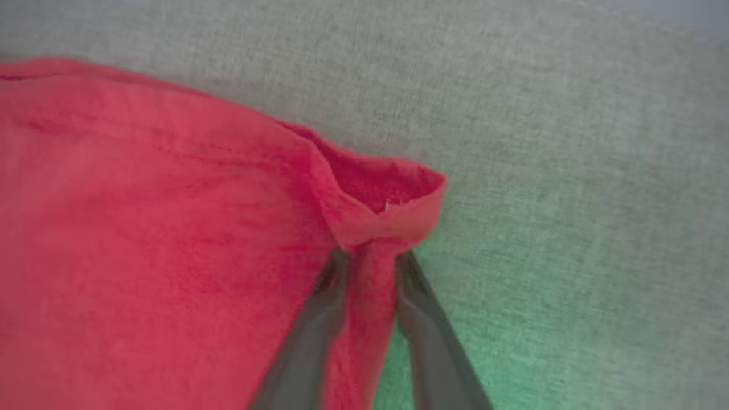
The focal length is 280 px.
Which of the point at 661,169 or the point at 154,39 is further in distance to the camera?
the point at 154,39

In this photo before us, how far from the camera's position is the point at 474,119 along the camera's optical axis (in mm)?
107

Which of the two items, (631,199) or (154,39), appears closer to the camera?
(631,199)

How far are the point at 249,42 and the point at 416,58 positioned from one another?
2.76 inches

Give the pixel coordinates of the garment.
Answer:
[142,199]

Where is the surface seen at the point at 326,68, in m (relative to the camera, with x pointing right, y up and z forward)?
(-0.015, 0.055, 0.114)

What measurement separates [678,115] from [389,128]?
106 mm

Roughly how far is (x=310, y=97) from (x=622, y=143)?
11.9 cm

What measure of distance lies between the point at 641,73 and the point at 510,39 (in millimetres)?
50

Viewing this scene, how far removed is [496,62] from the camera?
0.348 ft

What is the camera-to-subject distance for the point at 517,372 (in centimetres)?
10.3

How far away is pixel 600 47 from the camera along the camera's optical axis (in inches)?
4.02

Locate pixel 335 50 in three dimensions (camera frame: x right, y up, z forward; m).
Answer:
(-0.011, 0.062, 0.113)

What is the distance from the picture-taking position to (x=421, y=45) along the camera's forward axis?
0.11m

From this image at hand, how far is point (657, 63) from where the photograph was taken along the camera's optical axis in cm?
10.0

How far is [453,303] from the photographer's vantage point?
0.10m

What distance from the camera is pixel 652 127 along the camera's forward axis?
99 millimetres
